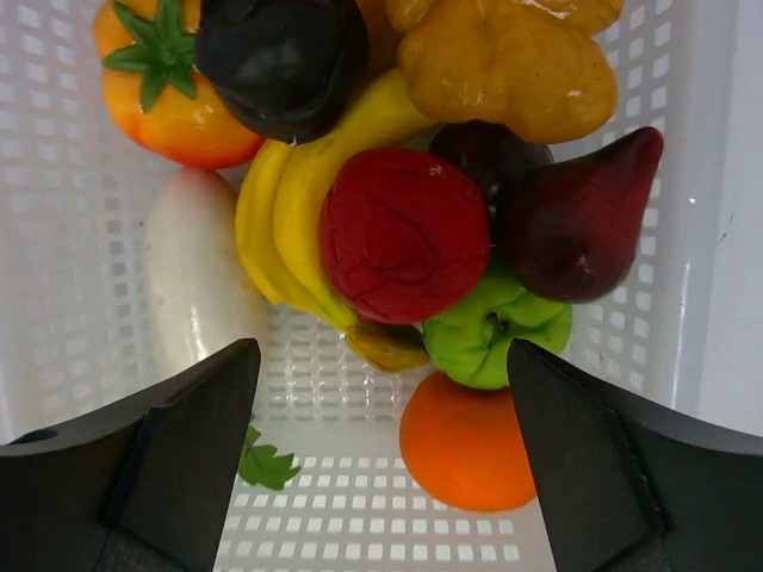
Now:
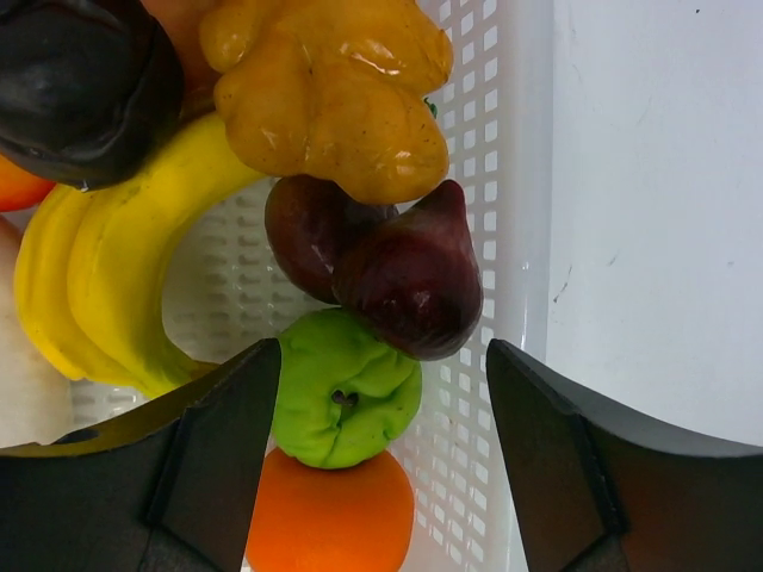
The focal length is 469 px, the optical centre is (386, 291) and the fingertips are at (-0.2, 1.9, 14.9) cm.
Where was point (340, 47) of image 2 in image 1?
out of view
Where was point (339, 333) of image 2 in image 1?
[496, 263]
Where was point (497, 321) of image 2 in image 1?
[658, 257]
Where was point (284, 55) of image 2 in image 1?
[461, 11]
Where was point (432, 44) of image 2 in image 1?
out of view
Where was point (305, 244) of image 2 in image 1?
[469, 186]
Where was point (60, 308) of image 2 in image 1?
[268, 243]
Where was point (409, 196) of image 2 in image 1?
[578, 133]
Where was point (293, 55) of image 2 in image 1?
[470, 10]
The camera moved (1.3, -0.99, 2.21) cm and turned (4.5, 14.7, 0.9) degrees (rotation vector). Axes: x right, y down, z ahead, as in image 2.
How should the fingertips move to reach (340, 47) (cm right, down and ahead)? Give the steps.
Same point in image 1: out of view, so can't triangulate
Depth by eye ≈ 13.3 cm
Right of the camera = (x - centre x) * depth / focal length = (340 - 386) * 13.3 / 469 = -1.3 cm
Down from the camera = (y - centre y) * depth / focal length = (47 - 291) * 13.3 / 469 = -6.9 cm
From the fingertips = (right, down, depth) - fingertips = (-1.3, -6.9, 13.3) - (-0.2, 1.9, 14.9) = (-1.1, -8.8, -1.6) cm
Is that point where the fingertips would close? no
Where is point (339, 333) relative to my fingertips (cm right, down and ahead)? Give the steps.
Same point in image 1: (496, 263)
Lens distortion: small
With the camera's turn undone = (496, 263) rotated by (-4.5, -14.7, -0.9) degrees = (373, 300)
Shift in x = 373 - 339 = 34 px
Pixels from centre = 373 - 386 = -13 px
Depth = (focal length * move right - pixels from centre * move ahead) / shift = (469 * 1.3 - (-13) * 2.21) / 34 = (609.7 - (-28.73)) / 34 = 638.43 / 34 = 18.8 cm
Right of the camera = (x - centre x) * depth / focal length = (339 - 386) * 18.8 / 469 = -1.9 cm
Down from the camera = (y - centre y) * depth / focal length = (333 - 291) * 18.8 / 469 = 1.7 cm
From the fingertips = (right, down, depth) - fingertips = (-1.9, 1.7, 18.8) - (-0.2, 1.9, 14.9) = (-1.7, -0.2, 3.9) cm
Is that point where the fingertips would close? no
